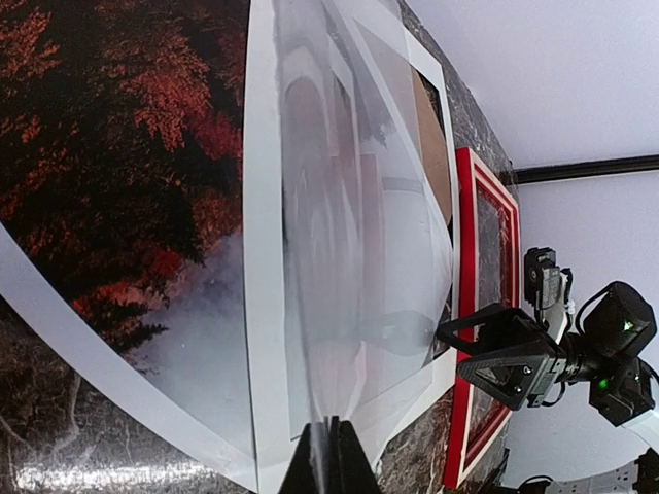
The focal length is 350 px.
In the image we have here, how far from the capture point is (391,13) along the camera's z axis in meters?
0.308

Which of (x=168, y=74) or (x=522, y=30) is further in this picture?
(x=522, y=30)

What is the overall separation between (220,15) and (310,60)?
0.230 feet

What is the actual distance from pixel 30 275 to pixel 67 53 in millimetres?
88

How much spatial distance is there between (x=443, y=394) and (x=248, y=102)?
1.143ft

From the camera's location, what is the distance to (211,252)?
0.153m

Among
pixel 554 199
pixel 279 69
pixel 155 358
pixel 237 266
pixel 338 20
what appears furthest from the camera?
pixel 554 199

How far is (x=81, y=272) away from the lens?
4.28 inches

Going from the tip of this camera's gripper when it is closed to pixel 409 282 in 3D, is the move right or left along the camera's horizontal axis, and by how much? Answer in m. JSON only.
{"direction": "right", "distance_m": 0.072}

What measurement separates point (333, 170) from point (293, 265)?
6.9 centimetres

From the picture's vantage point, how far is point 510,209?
631mm

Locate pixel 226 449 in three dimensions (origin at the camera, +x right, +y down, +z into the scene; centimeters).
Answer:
(-4.6, 9.8, 15.0)

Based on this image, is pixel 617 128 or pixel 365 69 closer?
pixel 365 69

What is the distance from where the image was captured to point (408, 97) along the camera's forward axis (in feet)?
1.025

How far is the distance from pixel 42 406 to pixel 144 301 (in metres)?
0.061

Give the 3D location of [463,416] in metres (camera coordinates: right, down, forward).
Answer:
(0.172, 0.201, 0.368)

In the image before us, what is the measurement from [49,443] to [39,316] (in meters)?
0.051

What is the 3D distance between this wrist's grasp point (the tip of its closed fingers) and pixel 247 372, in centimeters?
8.1

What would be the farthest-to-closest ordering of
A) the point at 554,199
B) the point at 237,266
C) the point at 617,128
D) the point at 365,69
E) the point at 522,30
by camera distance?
the point at 554,199, the point at 617,128, the point at 522,30, the point at 365,69, the point at 237,266

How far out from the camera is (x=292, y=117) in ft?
0.638

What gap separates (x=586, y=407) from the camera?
0.614m

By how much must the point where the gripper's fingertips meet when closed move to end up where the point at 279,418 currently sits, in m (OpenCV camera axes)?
(-0.025, 0.038, 0.084)

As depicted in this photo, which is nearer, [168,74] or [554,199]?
[168,74]

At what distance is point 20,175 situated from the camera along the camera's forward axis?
0.298 feet

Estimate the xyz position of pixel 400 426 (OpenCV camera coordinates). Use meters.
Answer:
(0.069, 0.155, 0.277)

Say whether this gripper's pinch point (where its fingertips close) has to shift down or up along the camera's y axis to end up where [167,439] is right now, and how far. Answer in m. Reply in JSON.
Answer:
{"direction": "down", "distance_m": 0.030}

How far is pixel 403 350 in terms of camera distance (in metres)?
0.278
